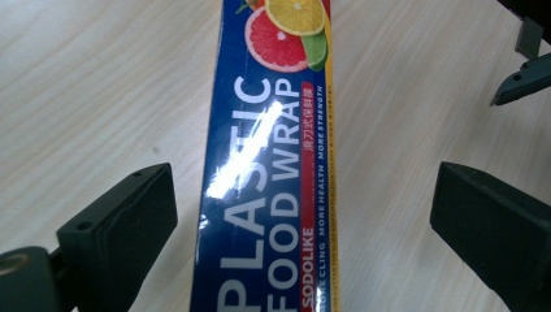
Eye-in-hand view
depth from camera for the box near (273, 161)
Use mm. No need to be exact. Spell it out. ninety-six millimetres
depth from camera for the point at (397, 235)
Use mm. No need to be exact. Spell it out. one hundred sixty-seven millimetres
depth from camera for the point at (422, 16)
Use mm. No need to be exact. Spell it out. two hundred twenty-three millimetres
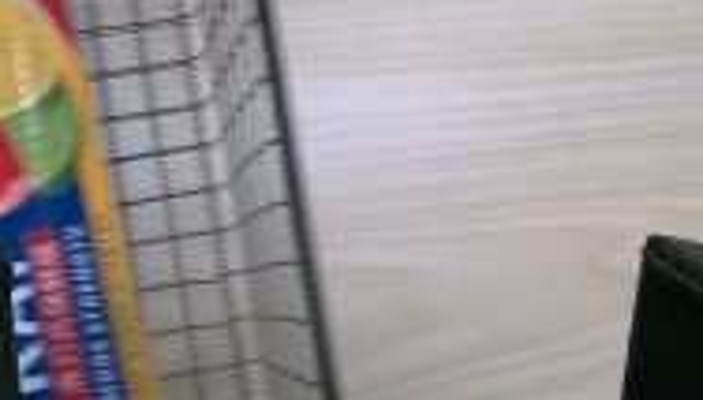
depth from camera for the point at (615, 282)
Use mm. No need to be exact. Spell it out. two hundred eighty-one millimetres
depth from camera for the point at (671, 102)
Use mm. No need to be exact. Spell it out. two hundred ninety-five millimetres
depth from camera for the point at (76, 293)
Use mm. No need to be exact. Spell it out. one hundred thirty-three millimetres
